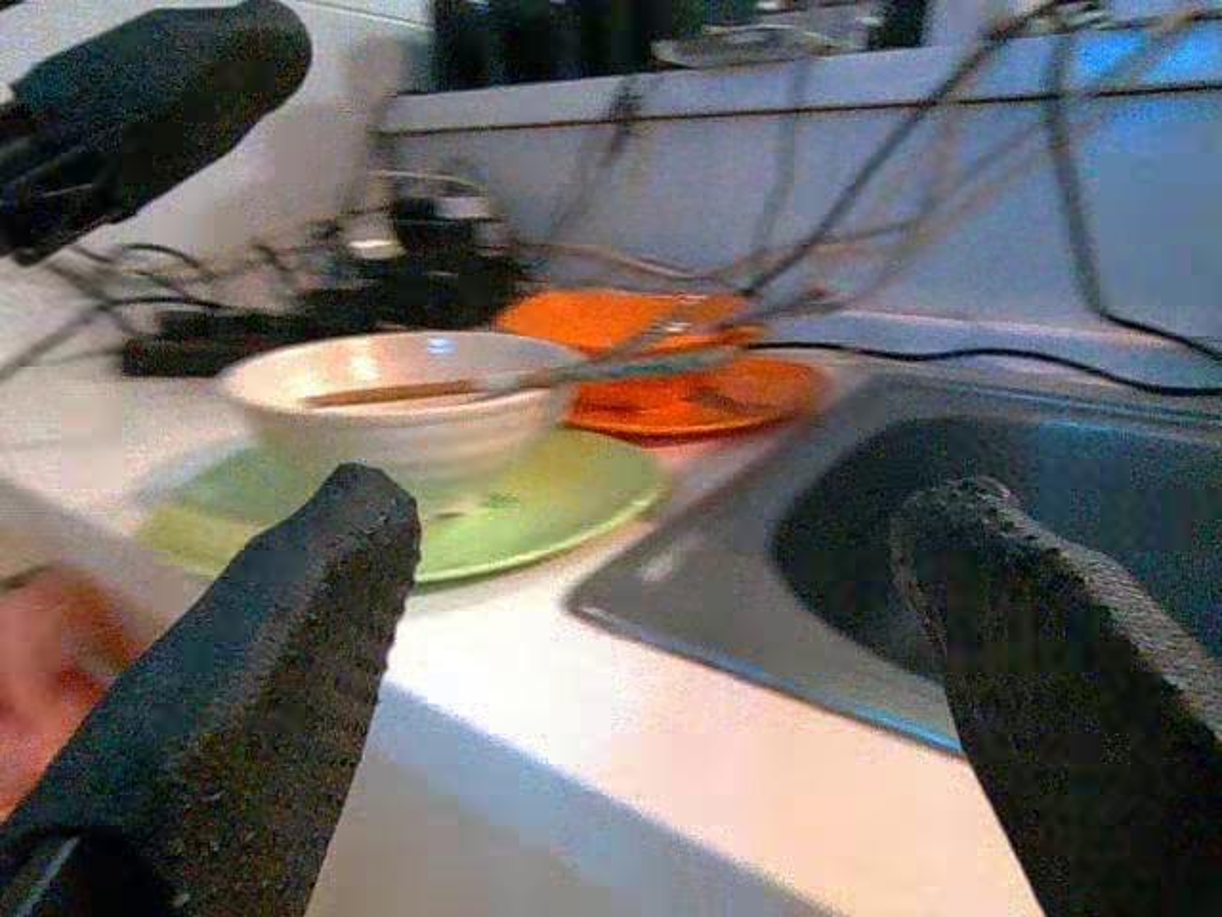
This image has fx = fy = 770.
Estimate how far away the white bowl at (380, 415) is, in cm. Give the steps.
Actual size ~ 13.0 cm
Endpoints: (245, 415), (562, 415)
Apparent size = 562 - 245 = 317 px
Depth = focal length * actual size / apparent size = 770 * 13.0 / 317 = 31.6 cm
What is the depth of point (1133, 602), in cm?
6.8
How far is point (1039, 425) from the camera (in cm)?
50.3
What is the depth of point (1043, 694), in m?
0.074
